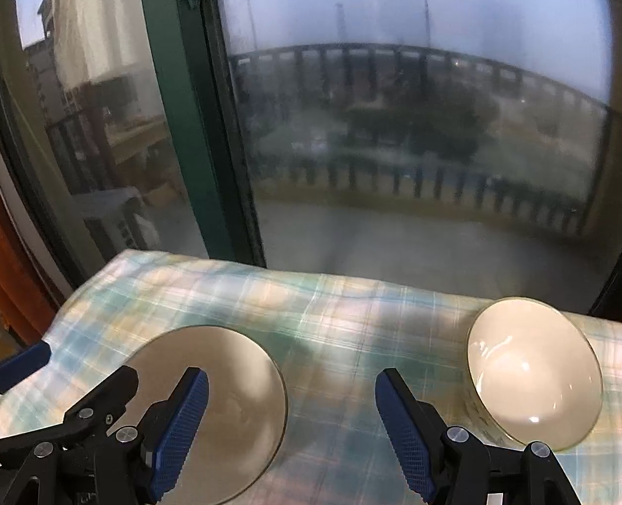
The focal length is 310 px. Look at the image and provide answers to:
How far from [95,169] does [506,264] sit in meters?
0.981

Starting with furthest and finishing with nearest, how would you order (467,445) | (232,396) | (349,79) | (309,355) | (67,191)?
(67,191) → (349,79) → (309,355) → (232,396) → (467,445)

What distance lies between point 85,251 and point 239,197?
2.669ft

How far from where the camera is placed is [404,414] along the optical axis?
0.082 meters

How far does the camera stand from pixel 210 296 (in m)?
0.314

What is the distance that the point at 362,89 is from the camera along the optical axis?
1.218 ft

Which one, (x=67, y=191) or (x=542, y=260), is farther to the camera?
(x=67, y=191)

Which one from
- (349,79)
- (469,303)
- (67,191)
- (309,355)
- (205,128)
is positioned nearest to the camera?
(309,355)

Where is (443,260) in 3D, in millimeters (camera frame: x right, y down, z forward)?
(230, 8, 496)

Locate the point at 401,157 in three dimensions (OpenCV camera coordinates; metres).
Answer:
(0.131, -0.140, 0.416)

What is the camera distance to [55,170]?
28.25 inches

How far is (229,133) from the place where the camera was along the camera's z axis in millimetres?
446

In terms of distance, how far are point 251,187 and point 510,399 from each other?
0.485 m

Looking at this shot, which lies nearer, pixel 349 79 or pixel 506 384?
pixel 506 384

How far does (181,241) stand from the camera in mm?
736

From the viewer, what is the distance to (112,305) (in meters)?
0.317

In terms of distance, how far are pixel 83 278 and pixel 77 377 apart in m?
0.935

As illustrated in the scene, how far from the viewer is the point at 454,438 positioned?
6.7 cm

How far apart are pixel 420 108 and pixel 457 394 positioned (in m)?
0.346

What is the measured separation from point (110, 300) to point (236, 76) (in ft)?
1.198

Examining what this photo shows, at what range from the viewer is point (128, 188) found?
68.5 centimetres

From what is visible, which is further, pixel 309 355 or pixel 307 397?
pixel 309 355

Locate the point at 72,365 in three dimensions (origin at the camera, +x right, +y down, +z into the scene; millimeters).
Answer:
(-264, 115, 245)
